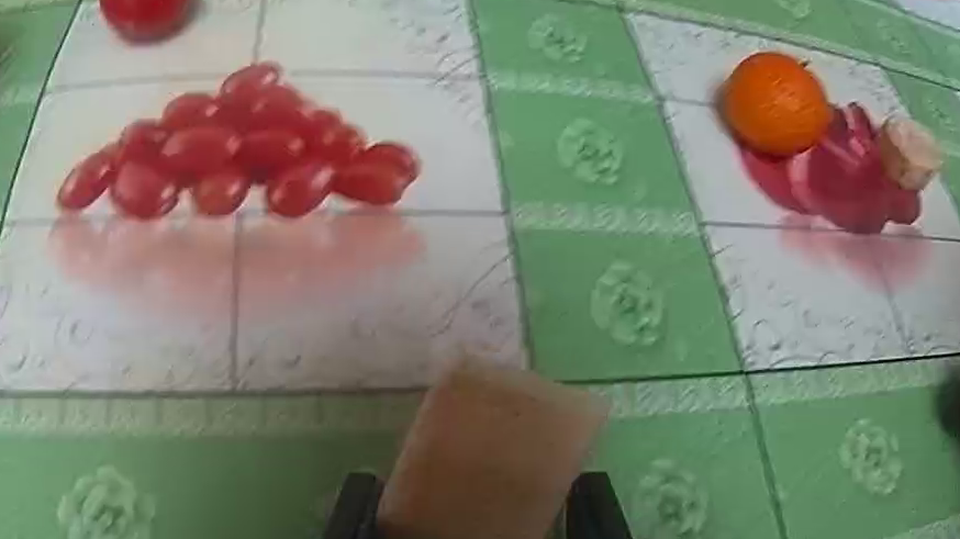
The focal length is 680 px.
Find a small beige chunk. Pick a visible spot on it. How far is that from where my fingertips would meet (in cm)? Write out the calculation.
Where the fingertips would meet: pixel (471, 493), depth ~ 13.1 cm
Small beige chunk: pixel (498, 441), depth ~ 10.0 cm
Ahead = object depth - fingertip depth = 10.0 - 13.1 = -3.1 cm
Right of the fingertips ~ 0.4 cm
Down from the fingertips ~ -1.6 cm
Total distance = sqrt(ahead**2 + right**2 + down**2) = sqrt((-3.1)**2 + 0.4**2 + (-1.6)**2) = 3.5 cm
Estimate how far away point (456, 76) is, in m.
0.19
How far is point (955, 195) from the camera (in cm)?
22.3
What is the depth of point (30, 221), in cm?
14.6
